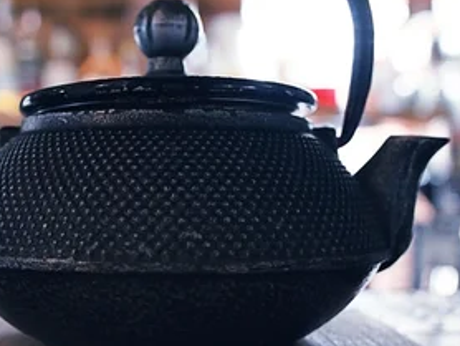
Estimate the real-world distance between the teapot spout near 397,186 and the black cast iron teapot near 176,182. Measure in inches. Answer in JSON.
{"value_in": 3.5}
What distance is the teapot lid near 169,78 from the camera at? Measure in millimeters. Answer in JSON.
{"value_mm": 418}
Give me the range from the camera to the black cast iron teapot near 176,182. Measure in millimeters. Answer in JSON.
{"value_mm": 400}
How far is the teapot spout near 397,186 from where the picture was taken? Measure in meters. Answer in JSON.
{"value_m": 0.444}
